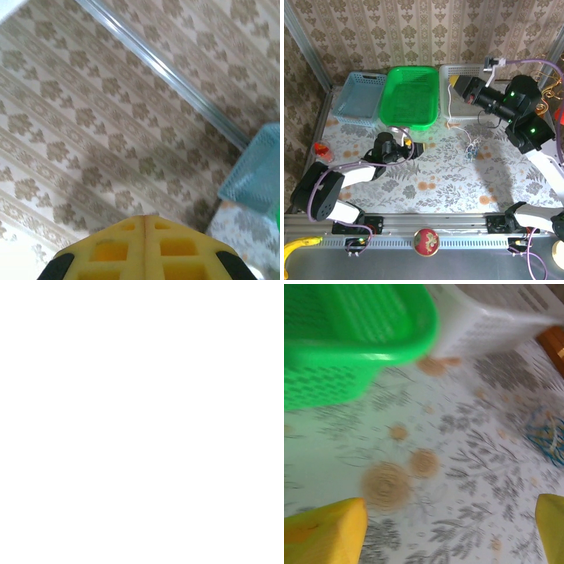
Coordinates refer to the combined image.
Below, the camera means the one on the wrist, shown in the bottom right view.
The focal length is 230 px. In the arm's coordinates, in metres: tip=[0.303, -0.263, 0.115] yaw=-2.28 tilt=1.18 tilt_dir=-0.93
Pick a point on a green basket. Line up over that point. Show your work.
Green basket: at (334, 348)
Where the gripper would land: (388, 548)
Error right in the picture ≈ -0.064 m
Error up in the picture ≈ 0.066 m
Picture right, in the arm's axes = (cos(yaw), sin(yaw)) = (cos(-2.28), sin(-2.28)) = (-0.651, -0.759)
Picture up, in the arm's axes = (-sin(yaw), cos(yaw)) = (0.759, -0.651)
Move = error right * picture right + error up * picture up = -0.064 * (-0.651, -0.759) + 0.066 * (0.759, -0.651) = (0.092, 0.006) m
New position = tip + move = (0.303, -0.263) + (0.092, 0.006) = (0.395, -0.257) m
Distance to move = sqrt(0.092^2 + 0.006^2) = 0.092 m
Lined up already (within 0.02 m)? 0.092 >= 0.02, so no
